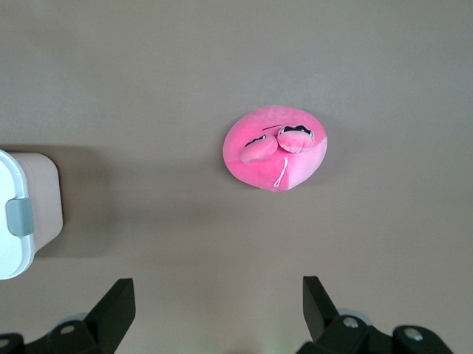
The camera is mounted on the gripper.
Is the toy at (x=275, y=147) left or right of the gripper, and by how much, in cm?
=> Should be 7 centimetres right.
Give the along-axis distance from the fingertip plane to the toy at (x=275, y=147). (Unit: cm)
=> The toy at (x=275, y=147): 28 centimetres.
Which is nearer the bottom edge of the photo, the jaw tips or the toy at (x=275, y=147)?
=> The jaw tips are nearer the bottom of the photo than the toy at (x=275, y=147).
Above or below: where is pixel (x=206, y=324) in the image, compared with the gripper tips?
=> Pixel (x=206, y=324) appears below the gripper tips in the image.
